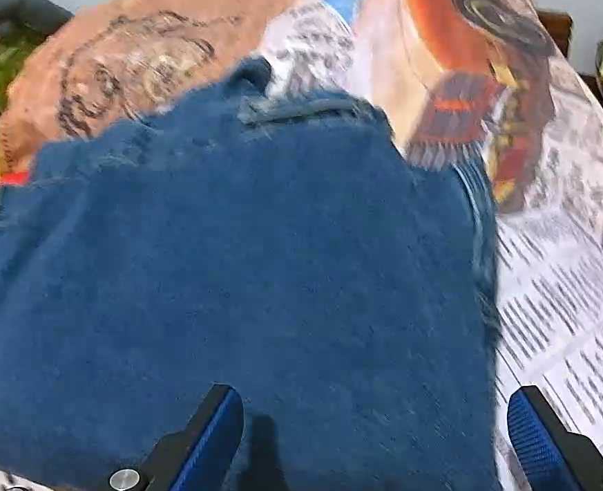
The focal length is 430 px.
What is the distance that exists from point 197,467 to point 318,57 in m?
0.369

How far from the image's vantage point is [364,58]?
37.7 cm

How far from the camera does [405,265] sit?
177 mm

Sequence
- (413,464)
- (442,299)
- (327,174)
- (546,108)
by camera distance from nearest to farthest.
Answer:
1. (413,464)
2. (442,299)
3. (327,174)
4. (546,108)

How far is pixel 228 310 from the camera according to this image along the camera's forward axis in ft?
0.600

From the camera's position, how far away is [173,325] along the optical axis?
185 millimetres

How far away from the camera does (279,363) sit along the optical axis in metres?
0.163

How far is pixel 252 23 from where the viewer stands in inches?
19.22

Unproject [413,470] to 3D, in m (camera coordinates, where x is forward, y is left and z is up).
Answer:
(0.128, -0.037, -0.077)

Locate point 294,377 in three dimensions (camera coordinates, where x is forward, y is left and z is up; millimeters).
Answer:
(158, 3, -50)

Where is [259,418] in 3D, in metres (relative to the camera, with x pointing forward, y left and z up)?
(0.150, 0.017, -0.064)

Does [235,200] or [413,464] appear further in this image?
[235,200]

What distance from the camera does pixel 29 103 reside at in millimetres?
471

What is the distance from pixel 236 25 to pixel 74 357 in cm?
46.2

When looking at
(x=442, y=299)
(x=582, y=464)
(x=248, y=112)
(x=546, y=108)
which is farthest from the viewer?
(x=546, y=108)

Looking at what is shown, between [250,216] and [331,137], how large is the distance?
0.064 m

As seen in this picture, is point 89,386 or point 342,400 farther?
point 89,386

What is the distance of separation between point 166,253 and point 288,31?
29.9cm

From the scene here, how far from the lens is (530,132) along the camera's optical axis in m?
0.309

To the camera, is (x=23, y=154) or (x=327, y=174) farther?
(x=23, y=154)

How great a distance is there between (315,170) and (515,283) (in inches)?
4.60

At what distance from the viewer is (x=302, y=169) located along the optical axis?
22.1 cm
